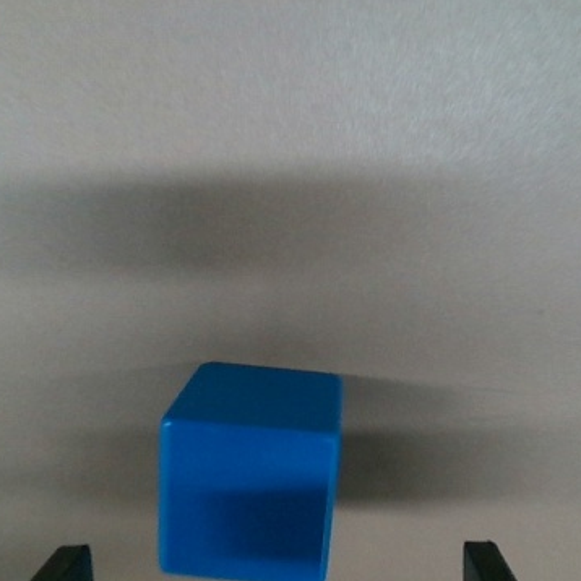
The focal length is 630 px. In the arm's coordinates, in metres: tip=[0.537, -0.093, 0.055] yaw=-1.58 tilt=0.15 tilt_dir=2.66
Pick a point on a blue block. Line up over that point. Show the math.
Blue block: pixel (249, 434)
Going straight down, the gripper lands at: (287, 512)
Gap right in the picture ≈ -0.010 m
Gap up in the picture ≈ 0.025 m
Picture right, in the arm's axes = (cos(yaw), sin(yaw)) = (cos(-1.58), sin(-1.58)) = (-0.009, -1.000)
Picture up, in the arm's axes = (-sin(yaw), cos(yaw)) = (1.000, -0.009)
Move = gap right * picture right + gap up * picture up = -0.010 * (-0.009, -1.000) + 0.025 * (1.000, -0.009) = (0.025, 0.010) m
New position = tip + move = (0.537, -0.093) + (0.025, 0.010) = (0.562, -0.083) m
Length of the move = sqrt(0.025^2 + 0.010^2) = 0.027 m
Lined up to begin with (within 0.02 m)? 0.027 >= 0.02, so no
